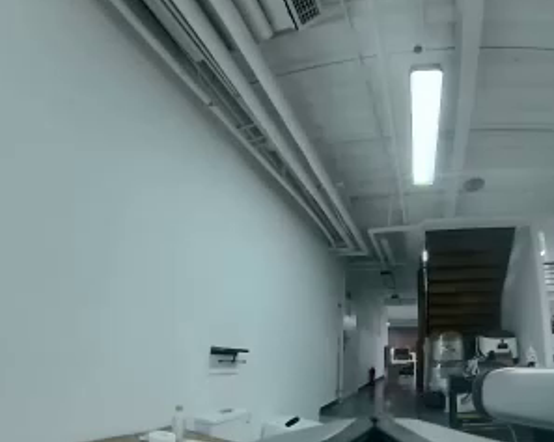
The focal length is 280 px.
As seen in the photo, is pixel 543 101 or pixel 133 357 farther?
pixel 543 101

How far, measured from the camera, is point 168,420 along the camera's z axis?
126.5 centimetres

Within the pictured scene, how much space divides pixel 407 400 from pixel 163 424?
11.228 feet

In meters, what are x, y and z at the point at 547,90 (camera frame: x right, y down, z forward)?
(1.789, -1.069, 1.387)

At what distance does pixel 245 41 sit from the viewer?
1.432 m

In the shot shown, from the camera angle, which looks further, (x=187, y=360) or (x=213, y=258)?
(x=213, y=258)

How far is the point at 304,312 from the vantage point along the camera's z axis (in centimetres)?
291.9

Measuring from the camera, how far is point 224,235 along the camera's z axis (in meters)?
1.978

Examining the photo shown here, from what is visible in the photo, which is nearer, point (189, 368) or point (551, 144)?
point (189, 368)

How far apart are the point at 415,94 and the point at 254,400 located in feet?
7.690

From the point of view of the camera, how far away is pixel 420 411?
262.4 centimetres

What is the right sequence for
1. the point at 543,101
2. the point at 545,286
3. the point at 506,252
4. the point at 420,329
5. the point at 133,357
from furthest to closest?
the point at 420,329 → the point at 506,252 → the point at 545,286 → the point at 543,101 → the point at 133,357

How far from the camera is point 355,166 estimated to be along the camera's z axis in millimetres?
2748

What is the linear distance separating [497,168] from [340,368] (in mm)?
3348

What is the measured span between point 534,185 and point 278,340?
3.077m

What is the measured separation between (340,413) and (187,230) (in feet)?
9.289

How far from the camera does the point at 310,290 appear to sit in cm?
312.5

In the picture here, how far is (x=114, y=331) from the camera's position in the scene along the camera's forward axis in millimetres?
1178

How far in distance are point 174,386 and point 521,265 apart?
12.958 ft

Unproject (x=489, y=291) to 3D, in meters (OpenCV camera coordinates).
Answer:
(3.070, 0.960, 3.259)

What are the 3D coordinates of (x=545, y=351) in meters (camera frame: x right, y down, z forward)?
(2.732, 1.289, 1.841)

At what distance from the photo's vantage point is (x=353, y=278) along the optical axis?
4393 mm

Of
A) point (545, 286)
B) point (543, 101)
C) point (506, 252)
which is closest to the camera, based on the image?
point (543, 101)
